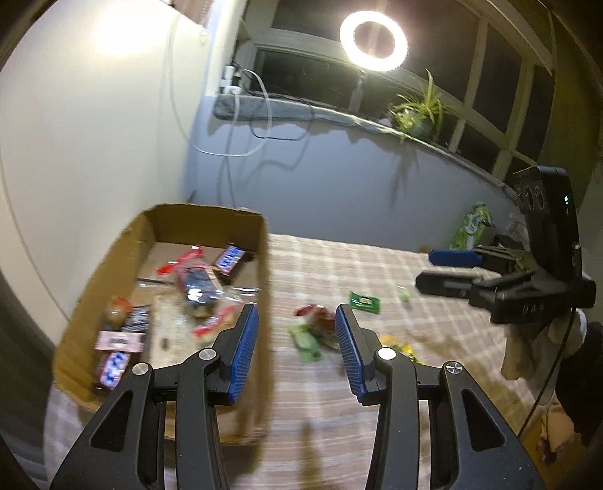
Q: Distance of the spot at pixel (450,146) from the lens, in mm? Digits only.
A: 1408
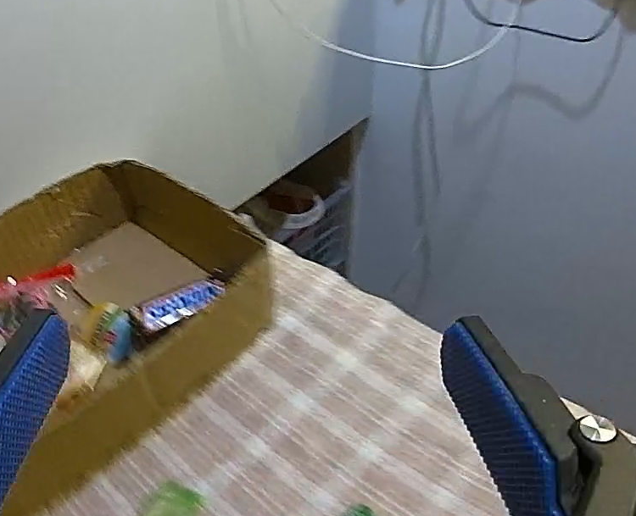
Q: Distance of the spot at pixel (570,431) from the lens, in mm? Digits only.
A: 80
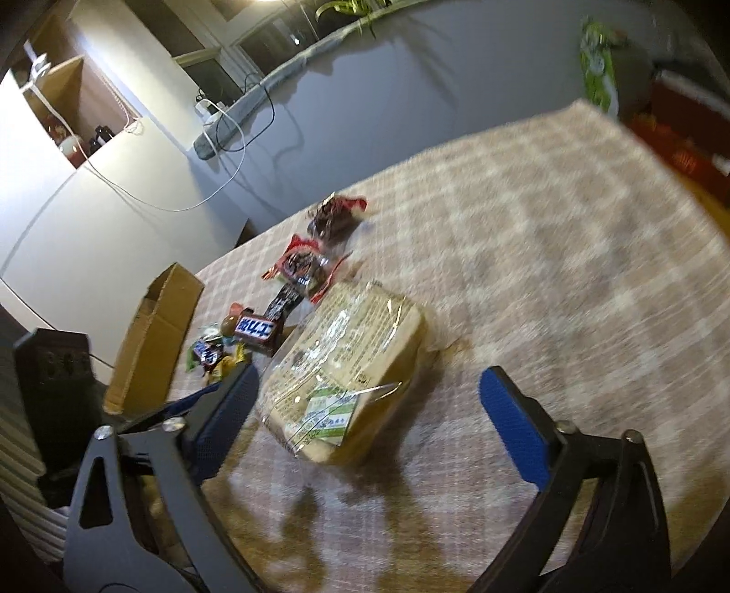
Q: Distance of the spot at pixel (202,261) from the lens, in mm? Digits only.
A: 675
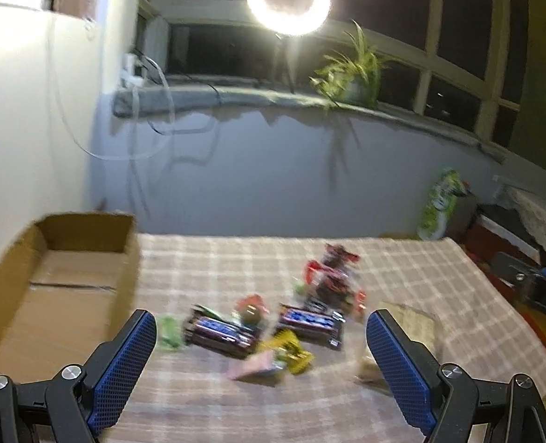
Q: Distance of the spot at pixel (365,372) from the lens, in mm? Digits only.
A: 244
